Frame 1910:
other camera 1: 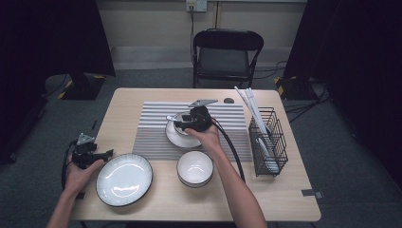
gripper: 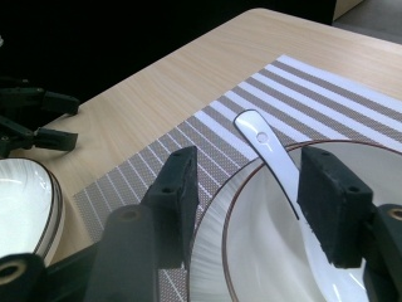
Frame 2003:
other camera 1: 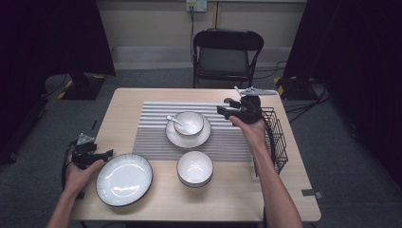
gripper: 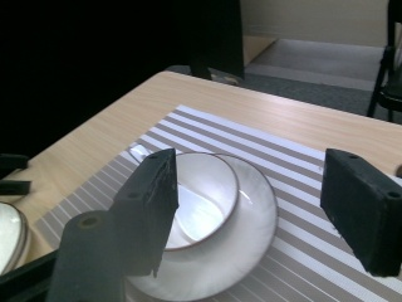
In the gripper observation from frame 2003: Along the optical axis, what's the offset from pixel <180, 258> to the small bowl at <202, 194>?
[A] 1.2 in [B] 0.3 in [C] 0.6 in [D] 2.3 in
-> D
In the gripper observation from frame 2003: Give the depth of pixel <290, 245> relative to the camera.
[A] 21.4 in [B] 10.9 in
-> B
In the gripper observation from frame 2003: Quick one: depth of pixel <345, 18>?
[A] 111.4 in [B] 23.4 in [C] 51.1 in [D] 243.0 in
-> C
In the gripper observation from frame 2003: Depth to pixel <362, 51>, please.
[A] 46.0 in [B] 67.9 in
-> B
